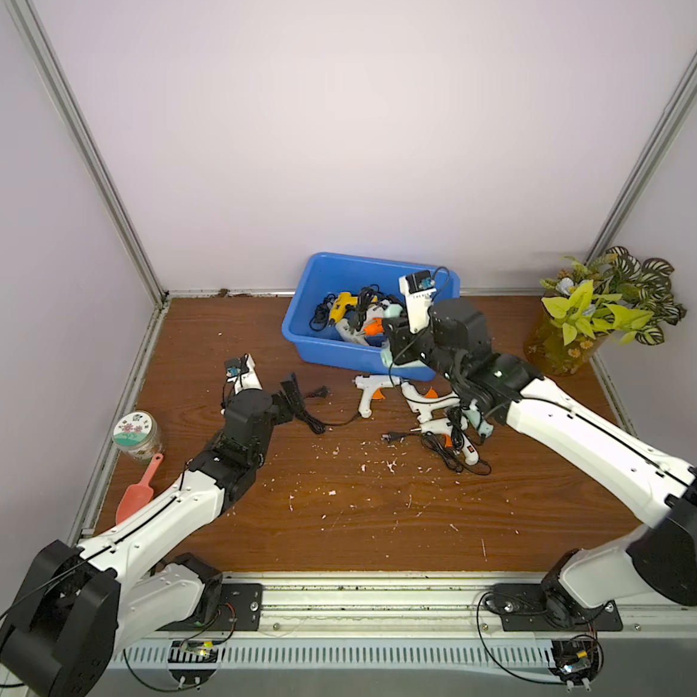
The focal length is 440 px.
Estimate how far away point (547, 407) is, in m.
0.508
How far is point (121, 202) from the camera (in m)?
1.045
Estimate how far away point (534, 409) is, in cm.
51.0
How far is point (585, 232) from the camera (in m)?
1.117
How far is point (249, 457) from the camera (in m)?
0.644
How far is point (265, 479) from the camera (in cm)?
90.1
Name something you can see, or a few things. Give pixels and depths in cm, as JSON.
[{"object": "glass jar floral lid", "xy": [137, 433], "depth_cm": 88.1}, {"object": "black power plug cable", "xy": [291, 395], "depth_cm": 77.0}, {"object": "potted green plant", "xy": [586, 305], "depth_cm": 88.4}]
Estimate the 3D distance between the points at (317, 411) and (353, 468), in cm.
15.9
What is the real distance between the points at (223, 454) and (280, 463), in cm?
28.9
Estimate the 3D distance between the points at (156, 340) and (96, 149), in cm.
47.6
